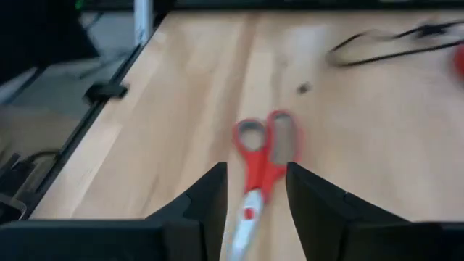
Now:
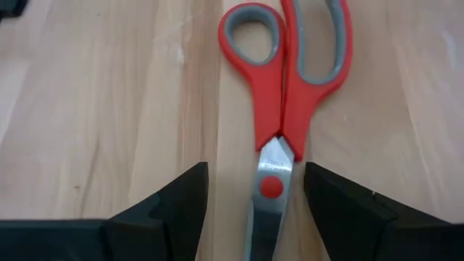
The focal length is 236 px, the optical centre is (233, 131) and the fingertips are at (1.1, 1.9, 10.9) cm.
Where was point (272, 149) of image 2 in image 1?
[252, 195]
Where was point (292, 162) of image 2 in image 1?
[263, 202]
